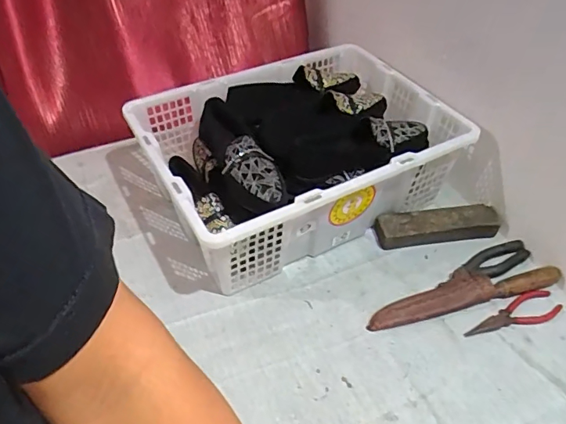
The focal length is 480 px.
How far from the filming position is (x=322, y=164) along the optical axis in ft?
2.52

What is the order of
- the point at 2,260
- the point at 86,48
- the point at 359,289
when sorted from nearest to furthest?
the point at 2,260
the point at 359,289
the point at 86,48

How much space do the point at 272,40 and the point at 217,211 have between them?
20.71 inches

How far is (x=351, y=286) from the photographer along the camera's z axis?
2.428ft

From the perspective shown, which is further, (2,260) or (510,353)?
(510,353)

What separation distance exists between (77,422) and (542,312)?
2.146 ft

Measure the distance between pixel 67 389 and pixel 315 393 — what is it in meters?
0.43

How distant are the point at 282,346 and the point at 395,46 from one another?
2.573ft

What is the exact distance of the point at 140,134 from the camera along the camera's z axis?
729 millimetres

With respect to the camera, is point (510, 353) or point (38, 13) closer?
point (510, 353)

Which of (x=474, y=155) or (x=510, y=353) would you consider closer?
(x=510, y=353)

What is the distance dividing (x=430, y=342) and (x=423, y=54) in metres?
0.69

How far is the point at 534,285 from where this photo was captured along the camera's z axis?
70.8cm

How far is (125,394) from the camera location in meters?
0.25

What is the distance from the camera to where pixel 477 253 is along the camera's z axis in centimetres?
76.4

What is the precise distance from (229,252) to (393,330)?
256 millimetres

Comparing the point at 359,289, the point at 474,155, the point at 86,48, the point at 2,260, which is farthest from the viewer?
the point at 86,48

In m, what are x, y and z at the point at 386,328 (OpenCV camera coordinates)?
(0.146, 0.166, 0.689)

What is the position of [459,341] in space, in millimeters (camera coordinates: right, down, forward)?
(243, 178, 673)

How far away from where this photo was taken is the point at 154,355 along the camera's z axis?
265mm

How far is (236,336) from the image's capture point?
67.9cm

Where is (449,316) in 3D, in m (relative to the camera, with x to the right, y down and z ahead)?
(0.238, 0.149, 0.698)

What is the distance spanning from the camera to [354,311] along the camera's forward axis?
2.316 feet
